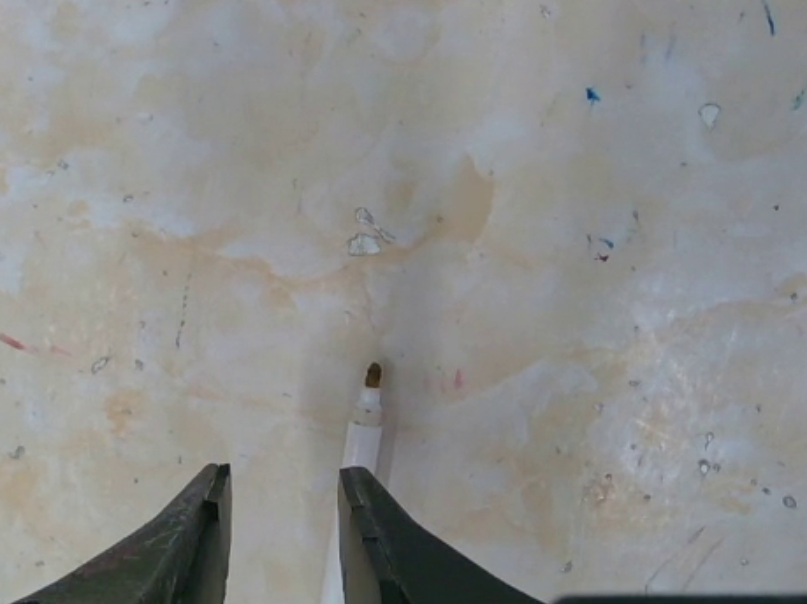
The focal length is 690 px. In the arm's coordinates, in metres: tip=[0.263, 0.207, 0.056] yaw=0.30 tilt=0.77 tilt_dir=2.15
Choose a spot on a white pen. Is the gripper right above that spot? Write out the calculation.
White pen: at (364, 432)
Where the gripper would land: (330, 438)
Gap right in the image ≈ 0.009 m
Gap up in the image ≈ 0.003 m
Image right, in the arm's axes = (cos(yaw), sin(yaw)) = (cos(0.30), sin(0.30)) = (0.955, 0.296)
Image up, in the arm's axes = (-sin(yaw), cos(yaw)) = (-0.296, 0.955)
Move = gap right × image right + gap up × image up = 0.009 × (0.955, 0.296) + 0.003 × (-0.296, 0.955) = (0.008, 0.006) m
Target = tip + move = (0.263, 0.207) + (0.008, 0.006) = (0.271, 0.213) m
Length of the move = √(0.008² + 0.006²) = 0.010 m
Lined up (within 0.02 m)? 0.010 < 0.02, so yes
